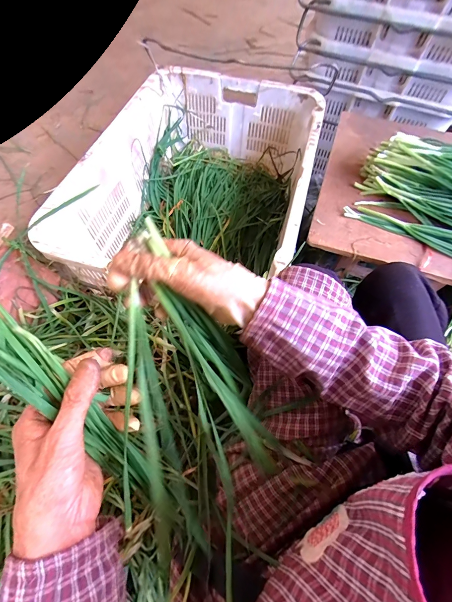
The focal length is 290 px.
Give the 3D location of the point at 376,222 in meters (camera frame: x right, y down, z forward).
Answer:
(0.266, -0.139, 0.520)

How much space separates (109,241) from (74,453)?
2.099 feet

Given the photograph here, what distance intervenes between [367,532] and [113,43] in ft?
6.909

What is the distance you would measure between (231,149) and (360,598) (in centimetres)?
101.7

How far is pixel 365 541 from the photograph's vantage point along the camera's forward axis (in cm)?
18.7

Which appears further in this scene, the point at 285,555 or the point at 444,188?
the point at 444,188

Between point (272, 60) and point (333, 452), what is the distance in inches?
75.88

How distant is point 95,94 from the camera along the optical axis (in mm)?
1415

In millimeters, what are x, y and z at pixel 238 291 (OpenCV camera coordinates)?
(10, -8, 248)

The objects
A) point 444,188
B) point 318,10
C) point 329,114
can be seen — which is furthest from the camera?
point 329,114

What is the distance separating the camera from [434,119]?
743mm

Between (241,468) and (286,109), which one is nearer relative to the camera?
(241,468)

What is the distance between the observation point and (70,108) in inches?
50.16

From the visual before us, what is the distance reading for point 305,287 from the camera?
37.7cm

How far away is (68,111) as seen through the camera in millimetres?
1270

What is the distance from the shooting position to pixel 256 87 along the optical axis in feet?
2.573

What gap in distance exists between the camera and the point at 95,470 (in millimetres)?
238

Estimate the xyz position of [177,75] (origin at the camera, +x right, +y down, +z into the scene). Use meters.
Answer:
(-0.133, -0.613, 0.796)

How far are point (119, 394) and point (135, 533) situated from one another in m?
0.236

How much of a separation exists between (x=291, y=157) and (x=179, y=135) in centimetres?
35.9

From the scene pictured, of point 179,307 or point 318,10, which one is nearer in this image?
point 179,307

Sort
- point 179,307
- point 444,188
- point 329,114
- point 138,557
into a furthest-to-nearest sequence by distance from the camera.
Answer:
point 329,114 → point 444,188 → point 138,557 → point 179,307

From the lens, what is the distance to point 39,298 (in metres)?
0.541
